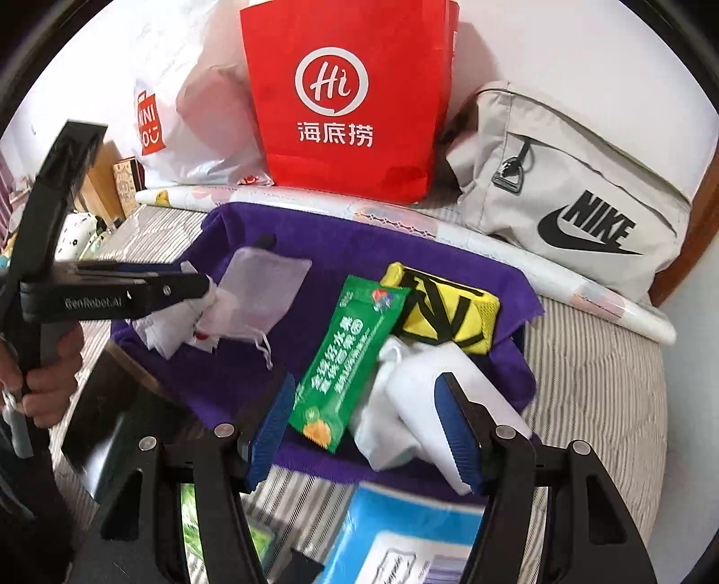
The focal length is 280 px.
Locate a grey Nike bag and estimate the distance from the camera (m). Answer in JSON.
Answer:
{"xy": [574, 192], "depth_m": 0.202}

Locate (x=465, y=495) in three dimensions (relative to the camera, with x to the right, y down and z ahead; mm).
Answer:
(56, 105, 120)

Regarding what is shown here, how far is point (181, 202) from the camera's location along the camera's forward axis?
12.78 inches

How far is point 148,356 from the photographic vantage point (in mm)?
183

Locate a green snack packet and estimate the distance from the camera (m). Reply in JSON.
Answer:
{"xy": [351, 354], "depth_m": 0.189}

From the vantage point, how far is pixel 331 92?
231mm

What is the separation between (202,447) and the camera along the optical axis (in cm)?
6.3

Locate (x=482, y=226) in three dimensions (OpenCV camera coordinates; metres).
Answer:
(0.128, -0.087, 0.274)

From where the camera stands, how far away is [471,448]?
7.1 centimetres

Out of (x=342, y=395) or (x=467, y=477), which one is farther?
(x=342, y=395)

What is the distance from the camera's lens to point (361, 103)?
0.235 m

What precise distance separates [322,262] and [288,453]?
7.26 inches

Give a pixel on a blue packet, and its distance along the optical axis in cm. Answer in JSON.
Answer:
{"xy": [404, 534], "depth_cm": 10.4}

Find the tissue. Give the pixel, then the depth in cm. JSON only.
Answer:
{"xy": [170, 332], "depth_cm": 20.0}

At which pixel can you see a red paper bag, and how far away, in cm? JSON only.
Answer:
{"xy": [351, 90], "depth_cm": 22.5}

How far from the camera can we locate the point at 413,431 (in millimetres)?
140

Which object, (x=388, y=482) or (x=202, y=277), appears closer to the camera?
(x=388, y=482)

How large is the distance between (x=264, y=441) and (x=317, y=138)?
322mm

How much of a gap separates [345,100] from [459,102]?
158mm

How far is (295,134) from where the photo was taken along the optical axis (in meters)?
0.288

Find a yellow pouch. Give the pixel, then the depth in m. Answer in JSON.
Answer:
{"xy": [444, 314], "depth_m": 0.214}

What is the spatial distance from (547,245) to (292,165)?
33.0cm

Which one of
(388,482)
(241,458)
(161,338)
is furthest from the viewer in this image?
(161,338)
